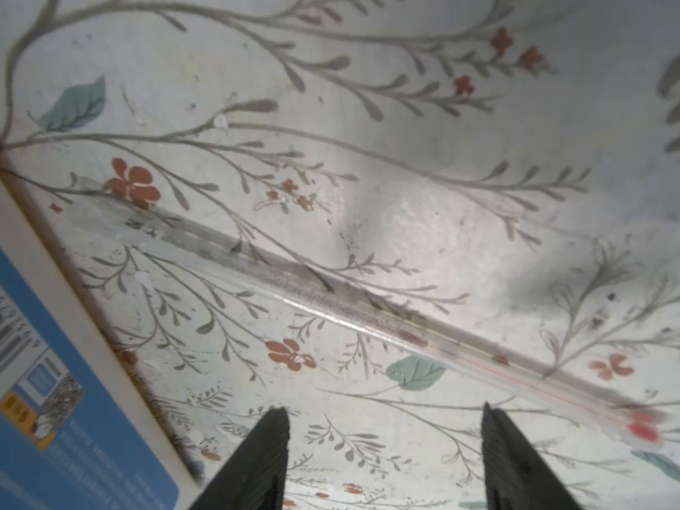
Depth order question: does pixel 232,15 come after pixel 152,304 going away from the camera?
no
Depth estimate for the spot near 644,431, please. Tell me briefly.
Roughly 11.9 cm from the viewpoint.
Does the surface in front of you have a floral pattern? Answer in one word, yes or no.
Yes
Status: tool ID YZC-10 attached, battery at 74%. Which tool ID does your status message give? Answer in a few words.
YZC-10
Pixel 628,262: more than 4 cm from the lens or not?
yes
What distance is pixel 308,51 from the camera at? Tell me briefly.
Depth: 7.6 cm.
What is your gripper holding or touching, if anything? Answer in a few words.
Nothing, it's empty.
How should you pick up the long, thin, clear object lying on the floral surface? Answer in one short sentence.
Grip it gently near its middle so that it doesn't bend or break.
